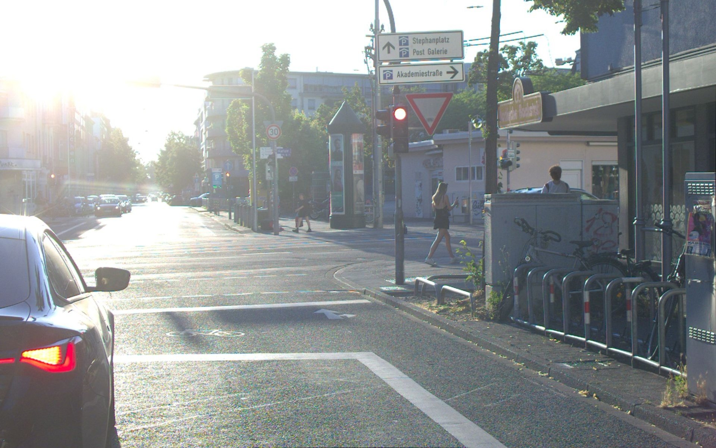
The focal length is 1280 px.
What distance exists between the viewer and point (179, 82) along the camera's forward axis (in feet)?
157

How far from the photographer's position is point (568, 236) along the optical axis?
50.2 feet

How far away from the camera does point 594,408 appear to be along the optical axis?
9543 mm

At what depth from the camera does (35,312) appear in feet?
16.8

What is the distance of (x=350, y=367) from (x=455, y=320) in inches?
156

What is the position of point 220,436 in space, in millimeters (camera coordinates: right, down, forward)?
(-880, 1404, 8330)

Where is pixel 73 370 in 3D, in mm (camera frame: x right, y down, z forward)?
(-1079, 572, 4889)

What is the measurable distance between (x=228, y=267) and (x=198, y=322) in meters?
12.3

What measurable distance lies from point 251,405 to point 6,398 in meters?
4.98

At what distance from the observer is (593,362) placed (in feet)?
37.6

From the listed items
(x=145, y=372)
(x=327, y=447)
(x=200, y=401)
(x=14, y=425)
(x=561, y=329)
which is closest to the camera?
(x=14, y=425)

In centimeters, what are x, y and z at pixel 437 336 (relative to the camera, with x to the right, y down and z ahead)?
(93, 133, 1459)

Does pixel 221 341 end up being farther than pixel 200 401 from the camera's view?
Yes

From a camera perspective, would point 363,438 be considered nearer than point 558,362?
Yes

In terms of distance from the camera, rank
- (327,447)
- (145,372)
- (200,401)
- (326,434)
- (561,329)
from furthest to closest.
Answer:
(561,329)
(145,372)
(200,401)
(326,434)
(327,447)

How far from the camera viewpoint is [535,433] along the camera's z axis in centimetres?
846

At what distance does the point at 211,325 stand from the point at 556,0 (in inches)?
231

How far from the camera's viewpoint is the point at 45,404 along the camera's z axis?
4703 millimetres

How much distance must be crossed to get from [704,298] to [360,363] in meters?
3.93

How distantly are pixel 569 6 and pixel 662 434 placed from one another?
9952mm

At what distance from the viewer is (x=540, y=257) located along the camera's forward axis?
14905 mm

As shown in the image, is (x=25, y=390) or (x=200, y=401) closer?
(x=25, y=390)

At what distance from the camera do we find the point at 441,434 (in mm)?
8479
